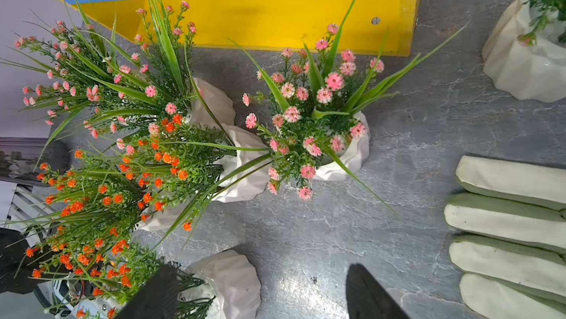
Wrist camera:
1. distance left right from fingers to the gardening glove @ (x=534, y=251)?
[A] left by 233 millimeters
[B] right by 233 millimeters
[B]
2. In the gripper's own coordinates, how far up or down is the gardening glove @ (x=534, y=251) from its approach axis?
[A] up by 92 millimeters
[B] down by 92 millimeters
[B]
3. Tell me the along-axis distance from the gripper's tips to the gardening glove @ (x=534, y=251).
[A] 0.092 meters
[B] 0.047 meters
[A]
